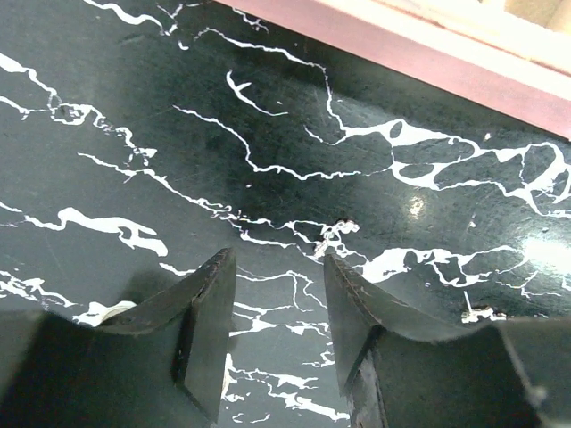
The image puts the point at (517, 91) at a depth of 13cm.
The straight-line distance between the point at (268, 94) and the point at (517, 91) is 10cm.
From where the picture was taken, the point at (82, 26) is about 13cm away.
Going straight from the point at (113, 275) to the point at (82, 26) covers 11cm.
Measured from the camera, the farther of the point at (329, 398) and the point at (331, 262) is the point at (329, 398).
A string stretched from the point at (331, 262) to the point at (135, 309) would measure 9cm.
From the viewpoint, the point at (113, 275) is farther than the point at (268, 94) by approximately 4cm.
Along the camera's viewing axis, the point at (135, 309) is 8cm out.
